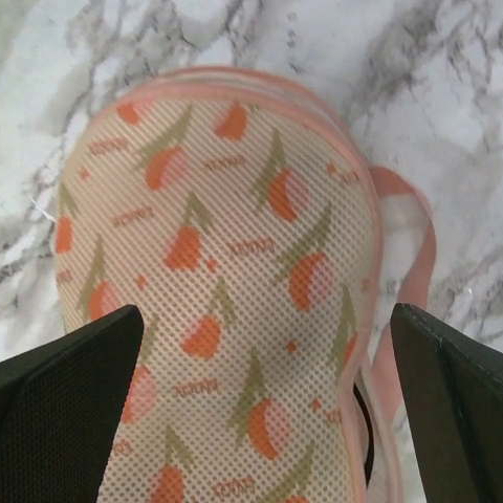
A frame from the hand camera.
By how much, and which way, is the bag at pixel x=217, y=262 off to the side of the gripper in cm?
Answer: 2.7 centimetres to the left
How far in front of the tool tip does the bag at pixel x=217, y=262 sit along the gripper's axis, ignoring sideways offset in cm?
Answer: roughly 5.9 centimetres
